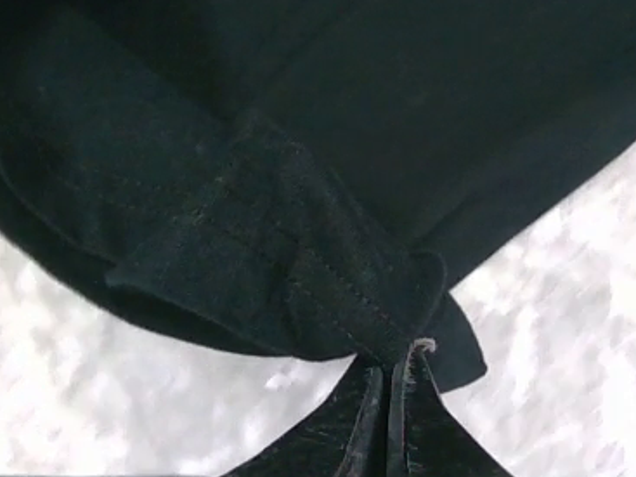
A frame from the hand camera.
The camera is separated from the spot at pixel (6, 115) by 21 centimetres.
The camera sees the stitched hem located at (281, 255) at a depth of 19 centimetres.
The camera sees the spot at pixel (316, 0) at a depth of 23 centimetres.
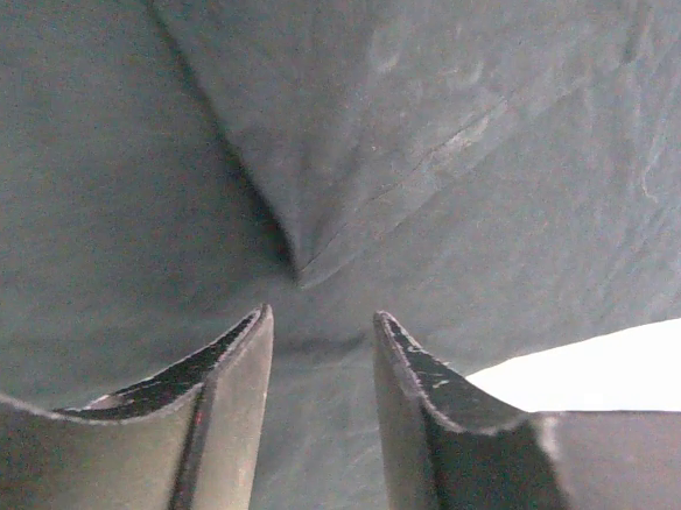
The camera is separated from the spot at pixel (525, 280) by 27 centimetres.
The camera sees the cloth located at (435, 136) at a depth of 18 centimetres.
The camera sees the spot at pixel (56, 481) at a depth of 4 centimetres.
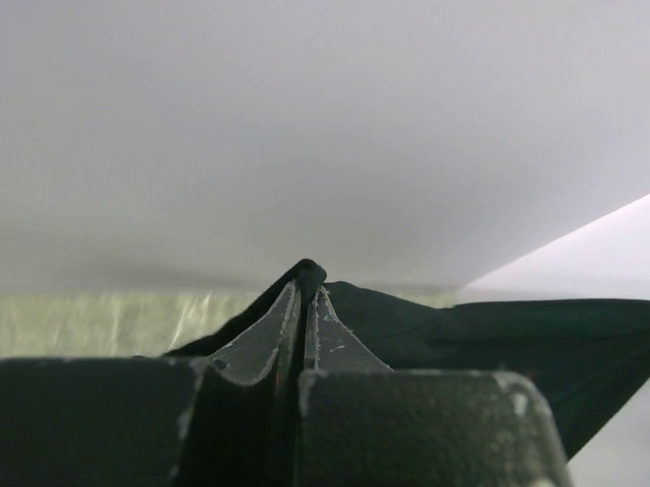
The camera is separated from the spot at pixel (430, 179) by 41 centimetres.
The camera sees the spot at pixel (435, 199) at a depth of 46 centimetres.
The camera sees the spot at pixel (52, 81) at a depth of 20 centimetres.
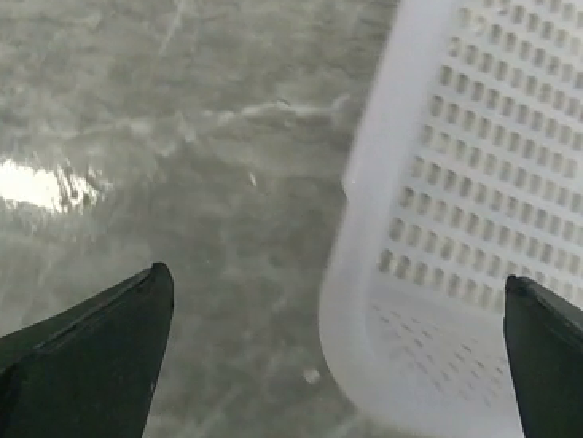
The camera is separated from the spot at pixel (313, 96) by 29 centimetres.
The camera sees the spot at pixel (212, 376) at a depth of 27 centimetres.
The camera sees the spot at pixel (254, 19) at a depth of 28 centimetres.
